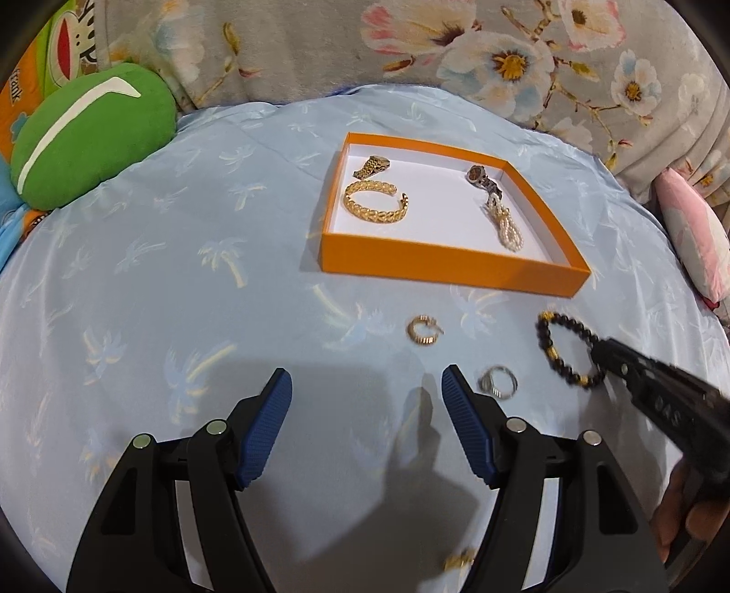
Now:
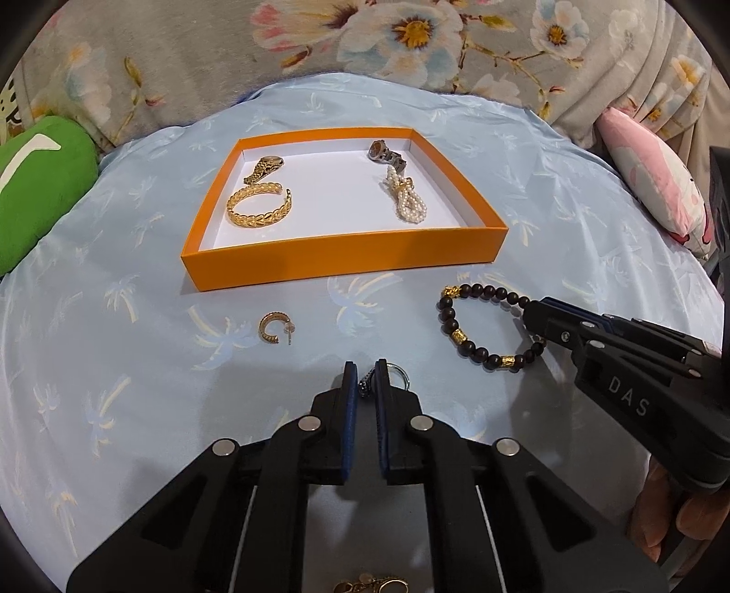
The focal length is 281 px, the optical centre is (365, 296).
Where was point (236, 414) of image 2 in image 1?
[370, 396]
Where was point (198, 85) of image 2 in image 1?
[297, 67]
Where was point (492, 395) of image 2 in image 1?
[569, 405]
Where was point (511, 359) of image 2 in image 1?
[585, 379]
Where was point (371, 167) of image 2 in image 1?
[470, 189]
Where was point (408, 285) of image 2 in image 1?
[512, 304]
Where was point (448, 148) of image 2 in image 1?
[532, 184]
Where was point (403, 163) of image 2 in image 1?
[499, 192]
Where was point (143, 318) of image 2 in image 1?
[253, 285]
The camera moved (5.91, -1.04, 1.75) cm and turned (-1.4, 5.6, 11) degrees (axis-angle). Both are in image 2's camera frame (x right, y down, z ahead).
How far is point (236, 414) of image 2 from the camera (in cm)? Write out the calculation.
Same point in image 1: (370, 396)
Lens distortion: too large to triangulate
Estimated depth ≈ 11.3 cm
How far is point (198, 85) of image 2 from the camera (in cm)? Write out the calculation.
Same point in image 1: (297, 67)
Lens distortion: too large to triangulate
Estimated depth ≈ 30.6 cm
